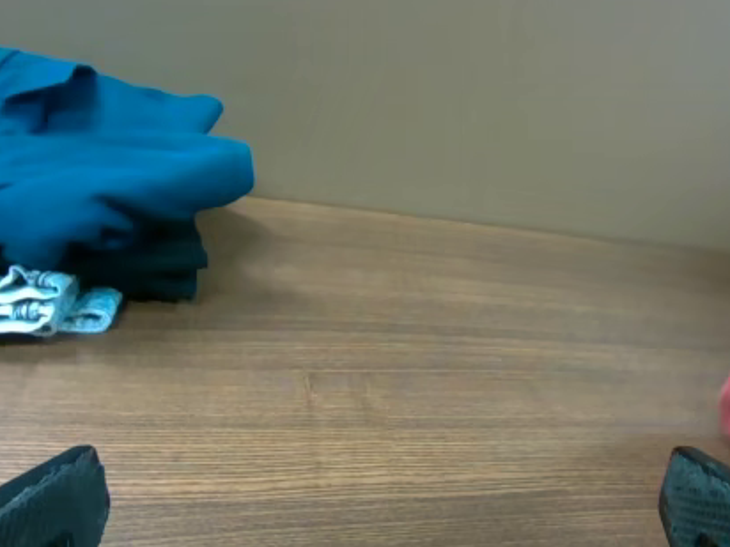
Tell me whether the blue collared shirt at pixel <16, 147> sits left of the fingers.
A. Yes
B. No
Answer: A.
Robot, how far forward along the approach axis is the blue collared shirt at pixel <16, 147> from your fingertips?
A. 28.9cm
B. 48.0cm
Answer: A.
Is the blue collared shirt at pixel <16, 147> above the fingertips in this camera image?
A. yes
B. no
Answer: A.
